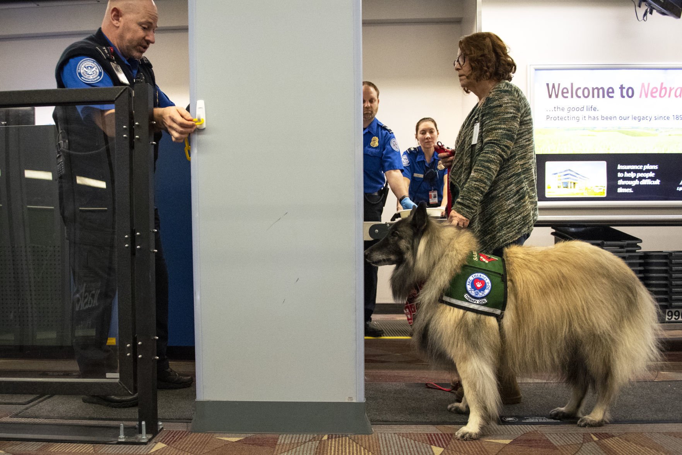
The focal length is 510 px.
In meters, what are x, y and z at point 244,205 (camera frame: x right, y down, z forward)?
(-0.39, -0.09, 2.06)

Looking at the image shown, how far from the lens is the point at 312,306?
2066 mm

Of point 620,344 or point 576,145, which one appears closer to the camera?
point 620,344

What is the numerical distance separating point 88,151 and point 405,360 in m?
2.39

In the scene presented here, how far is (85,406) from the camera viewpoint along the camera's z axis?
8.10ft

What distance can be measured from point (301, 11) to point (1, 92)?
1.25 meters

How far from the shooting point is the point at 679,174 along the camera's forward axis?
4168 millimetres

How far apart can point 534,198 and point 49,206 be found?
221 cm

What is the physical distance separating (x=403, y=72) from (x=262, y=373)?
4.38 meters

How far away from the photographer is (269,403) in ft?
6.82

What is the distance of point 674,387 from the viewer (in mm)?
2828

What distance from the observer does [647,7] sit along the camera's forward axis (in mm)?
4254

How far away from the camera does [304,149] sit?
6.73 feet

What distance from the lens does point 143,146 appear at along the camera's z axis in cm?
200

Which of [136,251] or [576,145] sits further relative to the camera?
[576,145]

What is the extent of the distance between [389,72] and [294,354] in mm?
4280

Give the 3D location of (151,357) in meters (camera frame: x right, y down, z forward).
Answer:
(-0.75, 0.52, 2.02)

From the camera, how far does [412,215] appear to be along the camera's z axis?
222cm

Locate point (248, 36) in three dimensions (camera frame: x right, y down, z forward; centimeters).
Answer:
(-37, -77, 204)

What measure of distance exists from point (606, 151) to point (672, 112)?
2.06 feet

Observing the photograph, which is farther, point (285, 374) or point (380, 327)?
point (380, 327)
